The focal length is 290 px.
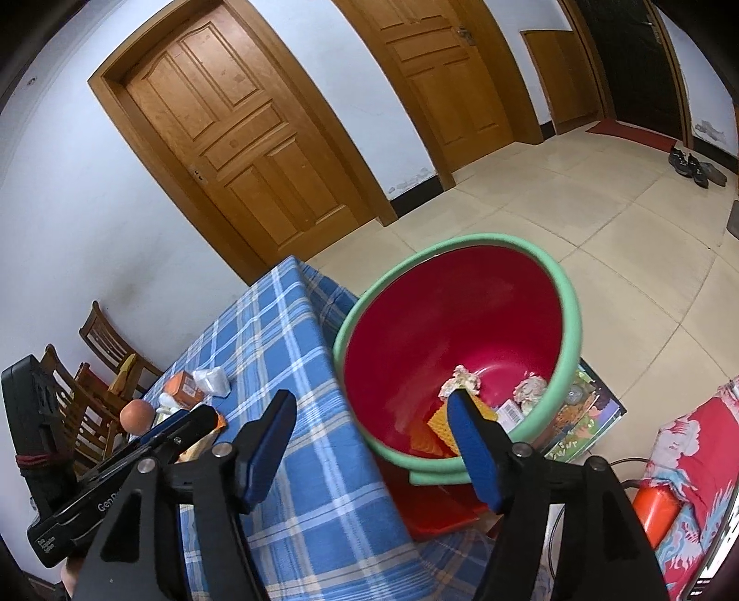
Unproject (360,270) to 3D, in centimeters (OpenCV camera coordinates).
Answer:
(-5.2, -26.7, 145.8)

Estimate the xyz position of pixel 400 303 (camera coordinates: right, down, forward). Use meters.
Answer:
(0.037, -0.022, 0.354)

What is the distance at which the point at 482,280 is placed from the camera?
32.2cm

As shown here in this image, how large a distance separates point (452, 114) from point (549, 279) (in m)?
1.901

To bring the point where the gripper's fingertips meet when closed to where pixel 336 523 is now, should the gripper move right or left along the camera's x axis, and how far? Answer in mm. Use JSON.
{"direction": "left", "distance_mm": 24}

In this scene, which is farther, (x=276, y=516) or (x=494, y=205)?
(x=494, y=205)

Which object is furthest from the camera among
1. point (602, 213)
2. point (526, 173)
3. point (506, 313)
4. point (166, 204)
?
point (526, 173)

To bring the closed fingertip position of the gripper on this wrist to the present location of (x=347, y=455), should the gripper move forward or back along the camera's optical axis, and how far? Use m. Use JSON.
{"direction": "forward", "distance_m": 0.057}

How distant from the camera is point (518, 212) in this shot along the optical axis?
1.135m

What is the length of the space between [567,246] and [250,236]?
5.729 feet

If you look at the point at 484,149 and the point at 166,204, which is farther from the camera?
the point at 484,149

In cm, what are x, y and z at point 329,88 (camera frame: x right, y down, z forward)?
(-21.1, -118.8, 107.8)

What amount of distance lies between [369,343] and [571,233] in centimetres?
105.2

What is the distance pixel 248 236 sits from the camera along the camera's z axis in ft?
5.433

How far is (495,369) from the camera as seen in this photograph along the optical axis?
1.406 feet

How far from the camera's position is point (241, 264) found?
5.036ft

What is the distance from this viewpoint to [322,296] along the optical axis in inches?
20.14

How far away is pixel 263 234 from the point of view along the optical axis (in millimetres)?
1684

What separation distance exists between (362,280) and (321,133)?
3.092 ft

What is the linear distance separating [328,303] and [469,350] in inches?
10.36

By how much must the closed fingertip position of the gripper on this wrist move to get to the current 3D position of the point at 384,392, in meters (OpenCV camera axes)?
(0.017, 0.055, 0.231)

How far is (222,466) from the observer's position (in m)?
0.067

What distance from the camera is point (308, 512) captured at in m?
0.167

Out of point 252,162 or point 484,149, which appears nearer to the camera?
point 252,162

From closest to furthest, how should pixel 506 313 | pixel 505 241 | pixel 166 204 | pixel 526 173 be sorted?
1. pixel 505 241
2. pixel 506 313
3. pixel 166 204
4. pixel 526 173

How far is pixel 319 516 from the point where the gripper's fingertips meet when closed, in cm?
11.0

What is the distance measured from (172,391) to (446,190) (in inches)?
68.30
